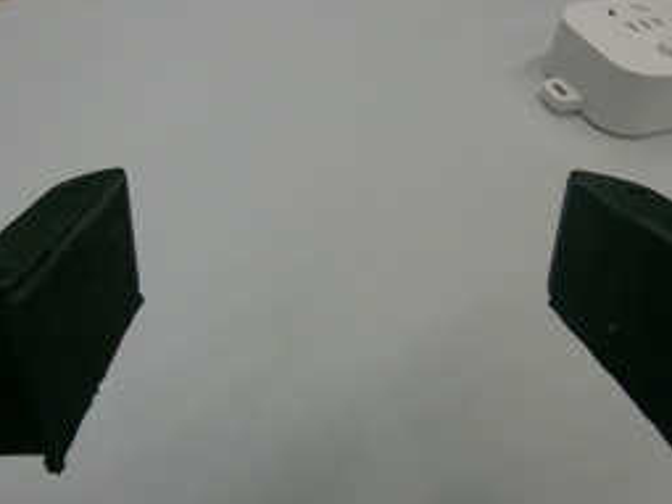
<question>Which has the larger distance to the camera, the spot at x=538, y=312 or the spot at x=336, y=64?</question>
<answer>the spot at x=336, y=64</answer>
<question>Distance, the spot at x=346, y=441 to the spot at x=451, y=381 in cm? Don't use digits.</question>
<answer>four centimetres</answer>
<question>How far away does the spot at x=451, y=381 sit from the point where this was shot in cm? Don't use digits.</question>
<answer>eighteen centimetres</answer>
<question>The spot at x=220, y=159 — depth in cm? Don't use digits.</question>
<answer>twenty-six centimetres</answer>
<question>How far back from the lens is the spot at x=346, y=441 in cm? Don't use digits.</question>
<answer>seventeen centimetres</answer>
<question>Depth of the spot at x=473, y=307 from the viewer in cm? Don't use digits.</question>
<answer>twenty centimetres</answer>
